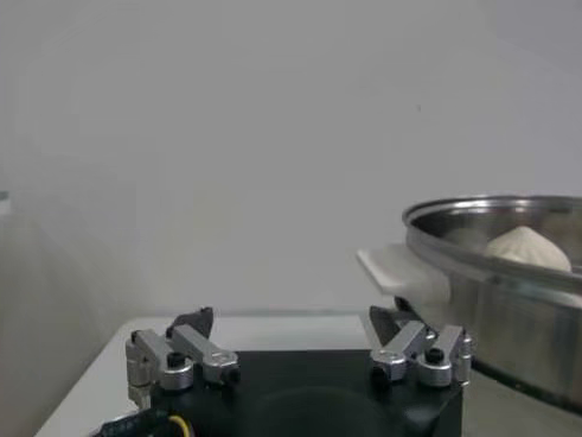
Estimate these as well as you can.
Q1. Point (484, 244) further away than point (83, 207)? Yes or no?
A1. no

Q2. I need to know which is nearer the camera, point (545, 211) or point (122, 18).
A2. point (545, 211)

Q3. How far into the scene is point (133, 280), counting from the camera?
A3. 62.6 centimetres

Q4. Where along the depth axis is point (161, 265), counting from the camera?
A4. 62.2 centimetres

Q5. How far away from the viewer does point (70, 24) sit?
A5. 54.0 centimetres

Q6. distance from point (83, 207) to point (545, 211)?
A6. 61.9 centimetres

